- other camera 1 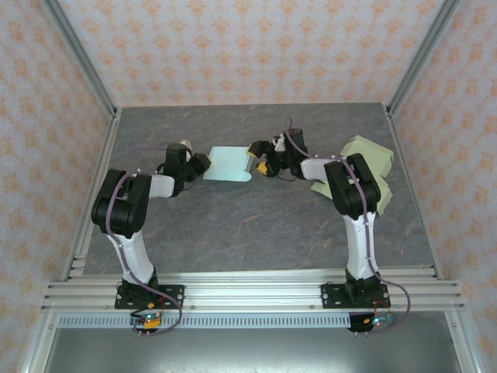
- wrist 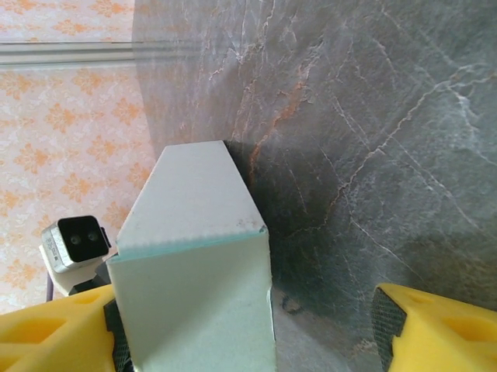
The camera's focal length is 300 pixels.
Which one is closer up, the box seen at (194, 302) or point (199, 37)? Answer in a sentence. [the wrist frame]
Weighing the box seen at (194, 302) against point (199, 37) for camera distance, the nearer is the box seen at (194, 302).
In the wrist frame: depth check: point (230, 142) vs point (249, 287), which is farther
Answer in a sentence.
As for point (230, 142) and point (249, 287), the farther away is point (230, 142).
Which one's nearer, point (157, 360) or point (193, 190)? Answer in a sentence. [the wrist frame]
Between point (157, 360) and point (193, 190), the one more in the foreground is point (157, 360).
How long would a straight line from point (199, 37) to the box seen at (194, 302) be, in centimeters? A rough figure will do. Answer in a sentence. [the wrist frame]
The estimated distance from the box seen at (194, 302) to point (199, 37) is 20 centimetres.
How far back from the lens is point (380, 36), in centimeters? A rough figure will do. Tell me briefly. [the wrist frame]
Point (380, 36) lies at roughly 9 centimetres from the camera.
